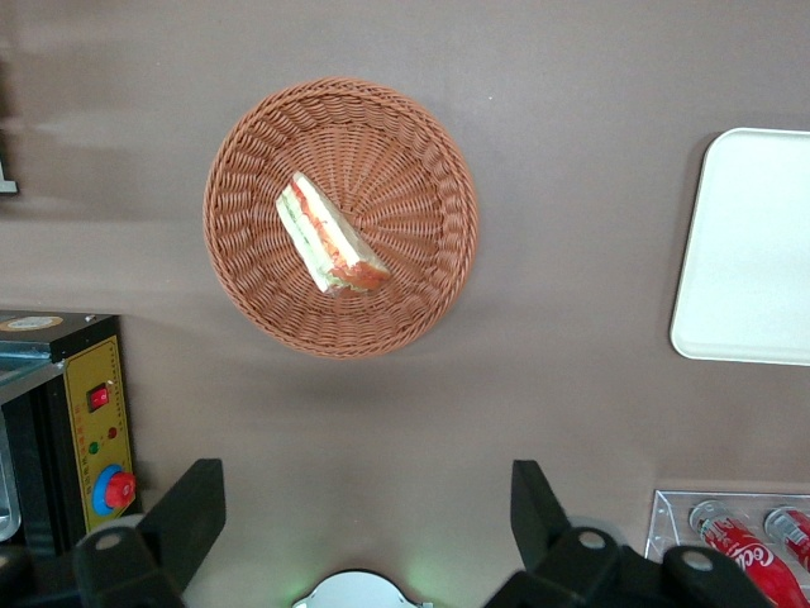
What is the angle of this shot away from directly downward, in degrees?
13
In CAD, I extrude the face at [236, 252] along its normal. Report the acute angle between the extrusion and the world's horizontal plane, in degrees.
35
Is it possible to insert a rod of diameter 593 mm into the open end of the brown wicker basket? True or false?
false
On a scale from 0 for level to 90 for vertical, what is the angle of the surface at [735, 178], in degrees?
1
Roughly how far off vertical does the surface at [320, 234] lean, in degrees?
48
